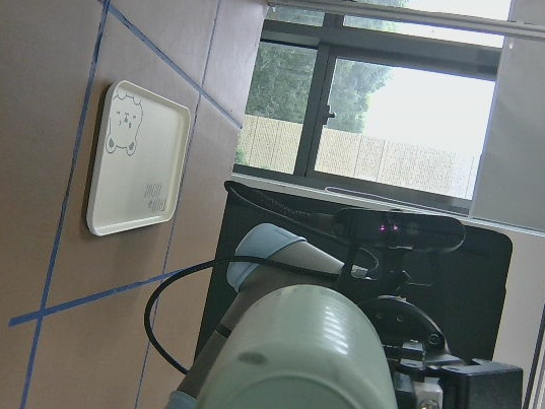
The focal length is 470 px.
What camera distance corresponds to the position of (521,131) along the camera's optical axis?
2263 mm

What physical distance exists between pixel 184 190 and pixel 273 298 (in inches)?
31.35

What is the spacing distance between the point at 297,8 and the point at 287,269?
113.4cm

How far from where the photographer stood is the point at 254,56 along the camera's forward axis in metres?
1.348

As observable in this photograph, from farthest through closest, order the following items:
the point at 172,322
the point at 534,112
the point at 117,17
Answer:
the point at 534,112
the point at 172,322
the point at 117,17

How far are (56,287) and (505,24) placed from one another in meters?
1.235

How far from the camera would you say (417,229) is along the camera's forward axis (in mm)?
306

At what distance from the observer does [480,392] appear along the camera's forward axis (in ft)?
0.799

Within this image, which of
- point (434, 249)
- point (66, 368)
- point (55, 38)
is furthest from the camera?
point (66, 368)

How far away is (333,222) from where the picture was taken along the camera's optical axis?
1.065 feet

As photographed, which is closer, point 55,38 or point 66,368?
point 55,38

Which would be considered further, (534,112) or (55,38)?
(534,112)

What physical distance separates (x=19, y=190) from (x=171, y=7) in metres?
0.419

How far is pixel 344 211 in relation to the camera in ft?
1.047

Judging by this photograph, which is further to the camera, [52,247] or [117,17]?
[117,17]

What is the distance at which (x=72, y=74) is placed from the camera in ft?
1.803

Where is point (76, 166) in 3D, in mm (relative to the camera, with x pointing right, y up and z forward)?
(-248, 48, 593)

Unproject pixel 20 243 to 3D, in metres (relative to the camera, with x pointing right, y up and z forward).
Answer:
(-0.278, -0.043, 0.517)

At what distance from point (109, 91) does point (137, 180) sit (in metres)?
0.181

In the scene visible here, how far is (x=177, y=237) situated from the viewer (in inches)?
40.06

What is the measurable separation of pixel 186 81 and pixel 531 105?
1.964 metres

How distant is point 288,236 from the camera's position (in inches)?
16.65

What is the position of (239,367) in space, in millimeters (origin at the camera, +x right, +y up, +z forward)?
(-11, -55, 159)
